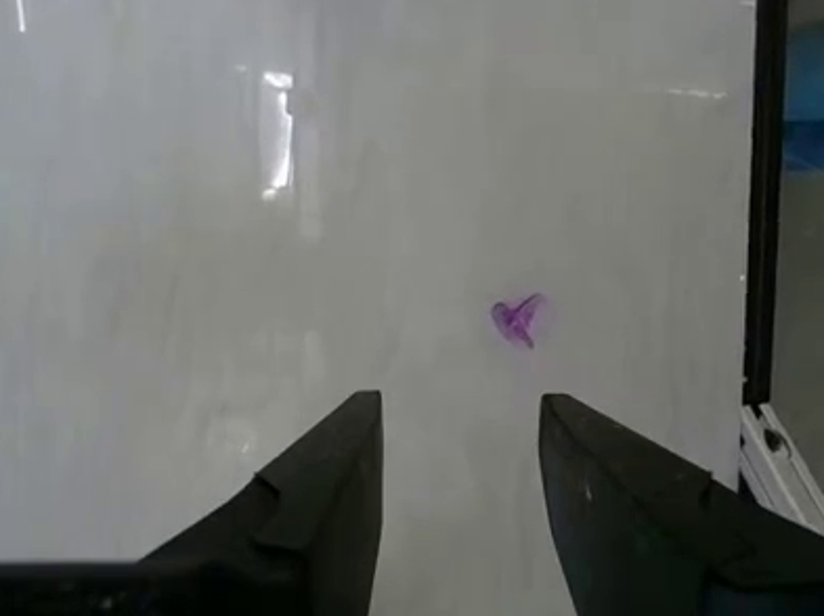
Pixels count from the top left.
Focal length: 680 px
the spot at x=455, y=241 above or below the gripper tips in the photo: Above.
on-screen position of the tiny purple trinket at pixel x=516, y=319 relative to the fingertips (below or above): Above.
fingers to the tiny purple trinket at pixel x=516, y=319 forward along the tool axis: 6.4 inches.
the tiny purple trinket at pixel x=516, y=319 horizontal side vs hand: Right.
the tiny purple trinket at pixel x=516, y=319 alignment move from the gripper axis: Right by 1.4 inches, down by 1.8 inches.
